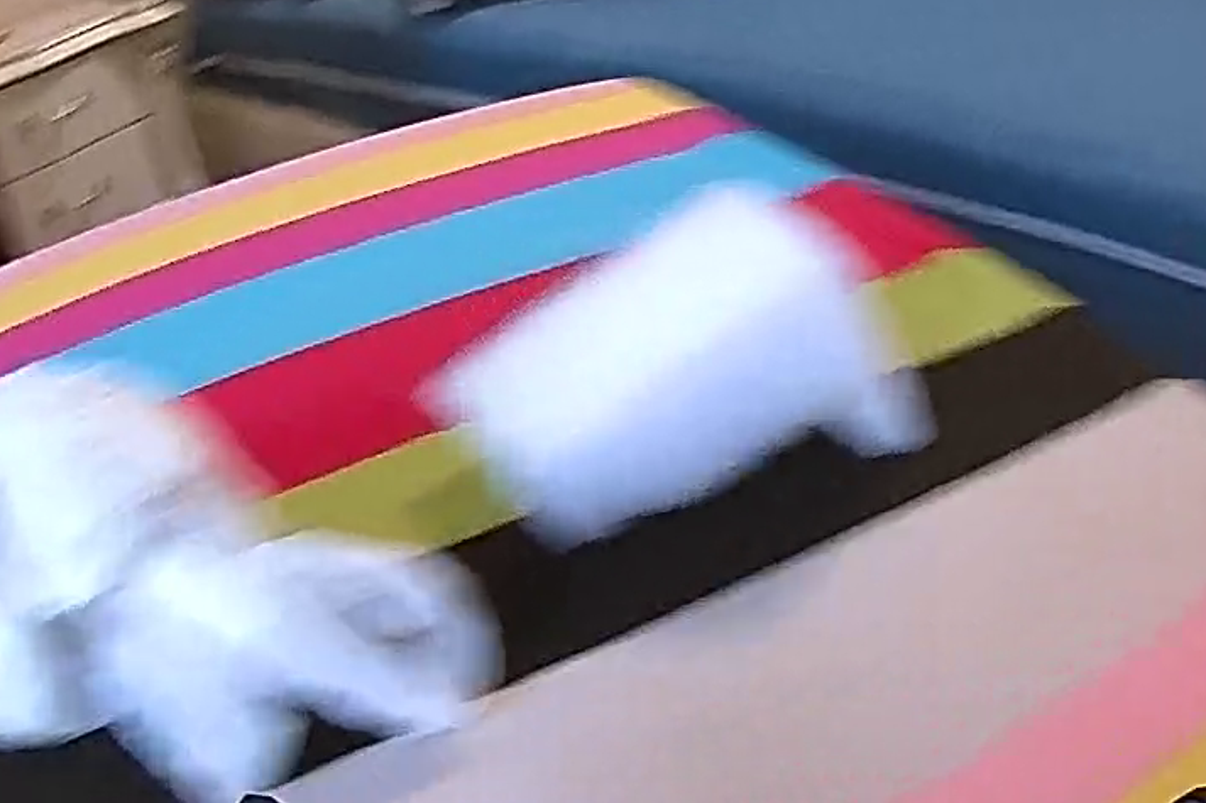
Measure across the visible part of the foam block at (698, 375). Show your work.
Real span ≈ 8.8 cm
Endpoints: (492, 482), (868, 288)
Span in the image = √((868 − 492)² + (482 − 288)²) = 423 px
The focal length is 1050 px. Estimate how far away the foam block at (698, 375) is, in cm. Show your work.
Distance from the camera = focal length × real span / span in the image = 1050 × 8.8 / 423 = 21.8 cm
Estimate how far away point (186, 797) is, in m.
0.173
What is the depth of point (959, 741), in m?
0.186
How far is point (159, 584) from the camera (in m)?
0.162
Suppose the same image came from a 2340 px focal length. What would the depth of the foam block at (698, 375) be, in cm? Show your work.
Distance from the camera = focal length × real span / span in the image = 2340 × 8.8 / 423 = 48.7 cm
